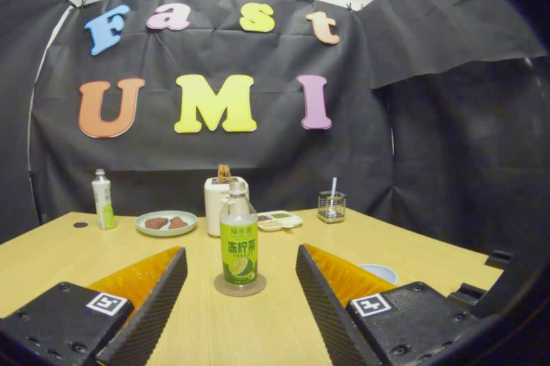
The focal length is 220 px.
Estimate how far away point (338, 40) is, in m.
0.935
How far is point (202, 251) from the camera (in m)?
0.478
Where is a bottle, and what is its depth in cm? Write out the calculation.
Position in the image: (237, 218)
Endpoints: (221, 235), (257, 234)
Size in pixels = sqrt((257 - 221)^2 + (235 - 234)^2) = 36 px
Physical size: about 5.6 cm
Depth = focal length * physical size / size in pixels = 220 * 5.6 / 36 = 34.2 cm
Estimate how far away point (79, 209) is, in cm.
73.4
